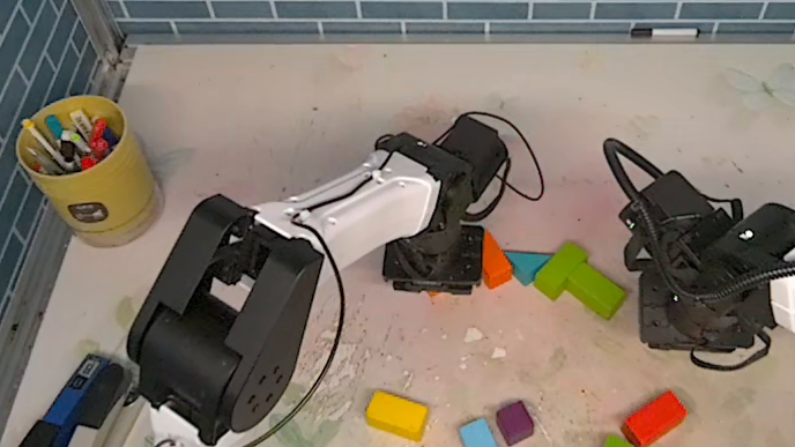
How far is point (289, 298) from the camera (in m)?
0.524
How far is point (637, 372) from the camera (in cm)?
92.3
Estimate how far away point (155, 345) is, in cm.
54.1
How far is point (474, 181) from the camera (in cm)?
81.8
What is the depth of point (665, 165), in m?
1.097
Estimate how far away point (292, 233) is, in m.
0.551
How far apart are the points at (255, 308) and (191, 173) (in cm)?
60.5
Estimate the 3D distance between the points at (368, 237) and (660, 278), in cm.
30.5
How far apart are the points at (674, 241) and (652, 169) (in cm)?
13.1
